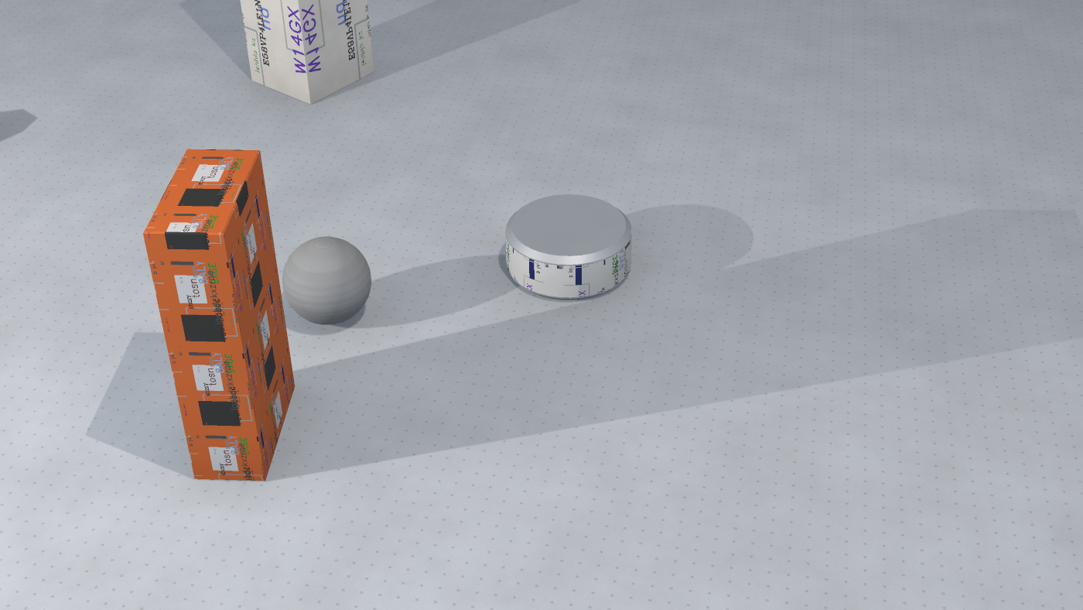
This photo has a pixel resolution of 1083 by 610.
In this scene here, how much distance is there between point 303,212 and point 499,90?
23.4 centimetres

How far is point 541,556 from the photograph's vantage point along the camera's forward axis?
757mm

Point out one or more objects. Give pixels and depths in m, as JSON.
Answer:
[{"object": "ball", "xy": [326, 280], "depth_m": 0.891}]

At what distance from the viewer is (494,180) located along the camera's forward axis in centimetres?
107.3

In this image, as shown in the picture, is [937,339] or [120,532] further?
[937,339]

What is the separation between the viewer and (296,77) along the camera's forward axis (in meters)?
1.170

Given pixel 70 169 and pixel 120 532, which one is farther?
pixel 70 169

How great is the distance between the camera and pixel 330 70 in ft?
3.871

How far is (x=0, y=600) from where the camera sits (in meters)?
0.737

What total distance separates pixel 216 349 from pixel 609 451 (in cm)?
23.0

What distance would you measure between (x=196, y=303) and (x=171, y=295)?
1.4 cm

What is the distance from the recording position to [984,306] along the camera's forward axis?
934mm

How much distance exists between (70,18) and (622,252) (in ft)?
2.175

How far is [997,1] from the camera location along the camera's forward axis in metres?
1.323

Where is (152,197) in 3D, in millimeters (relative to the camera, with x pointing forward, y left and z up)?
(1061, 289, 80)

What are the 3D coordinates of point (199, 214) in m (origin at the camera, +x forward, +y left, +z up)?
(0.725, 0.174, 0.046)

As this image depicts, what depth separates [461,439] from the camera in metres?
0.834

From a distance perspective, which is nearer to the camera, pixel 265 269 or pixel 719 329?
pixel 265 269
